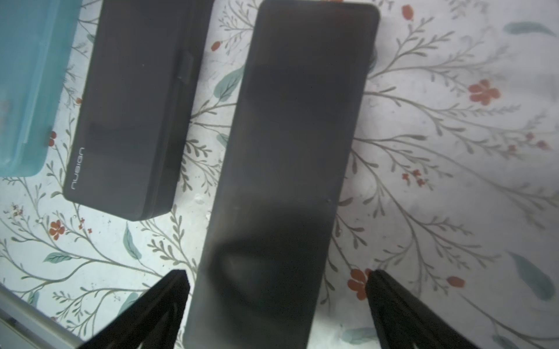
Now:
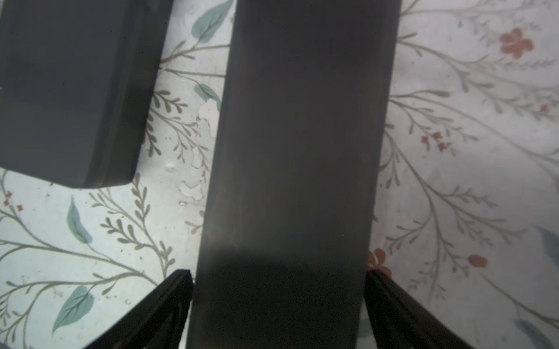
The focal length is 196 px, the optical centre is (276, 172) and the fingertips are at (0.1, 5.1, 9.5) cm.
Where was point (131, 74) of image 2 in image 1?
[171, 133]
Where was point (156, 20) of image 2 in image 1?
[188, 89]
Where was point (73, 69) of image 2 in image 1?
[132, 133]
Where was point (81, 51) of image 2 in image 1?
[137, 119]
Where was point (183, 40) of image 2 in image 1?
[207, 100]
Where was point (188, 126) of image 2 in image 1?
[212, 167]
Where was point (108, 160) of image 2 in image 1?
[155, 198]
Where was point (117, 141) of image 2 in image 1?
[161, 183]
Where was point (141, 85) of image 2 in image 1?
[177, 137]
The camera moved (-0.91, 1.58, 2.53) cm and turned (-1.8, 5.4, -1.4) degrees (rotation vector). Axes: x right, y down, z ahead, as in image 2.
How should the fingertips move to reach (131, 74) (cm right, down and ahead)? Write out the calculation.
Same point in image 1: (171, 133)
Lens distortion: small
With the camera's turn undone = (171, 133) rotated by (1.8, -5.4, 1.4) degrees = (146, 121)
Disparity in y = 121 - 74 = 47 px
Pixels from centre = 121 - 172 = -51 px
Depth = (focal length * move down - pixels from centre * move ahead) / disparity = (196 * 1.58 - (-51) * 2.53) / 47 = (309.68 - (-129.03)) / 47 = 438.71 / 47 = 9.3 cm
Right of the camera ~ -7.0 cm
Down from the camera ~ -4.4 cm
Offset = (right, down, depth) - fingertips = (-7.0, -4.4, 9.3) - (0.1, 5.1, 9.5) = (-7.1, -9.5, -0.2) cm
Between the fingers? no
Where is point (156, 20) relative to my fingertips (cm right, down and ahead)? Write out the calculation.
Same point in image 1: (188, 89)
Lens distortion: small
With the camera's turn undone = (188, 89) rotated by (1.8, -5.4, 1.4) degrees = (166, 75)
Disparity in y = 75 - 20 = 55 px
Pixels from centre = 75 - 172 = -97 px
Depth = (focal length * move down - pixels from centre * move ahead) / disparity = (196 * 1.58 - (-97) * 2.53) / 55 = (309.68 - (-245.41)) / 55 = 555.09 / 55 = 10.1 cm
Right of the camera ~ -6.2 cm
Down from the camera ~ -7.3 cm
Offset = (right, down, depth) - fingertips = (-6.2, -7.3, 10.1) - (0.1, 5.1, 9.5) = (-6.3, -12.4, 0.6) cm
Between the fingers? no
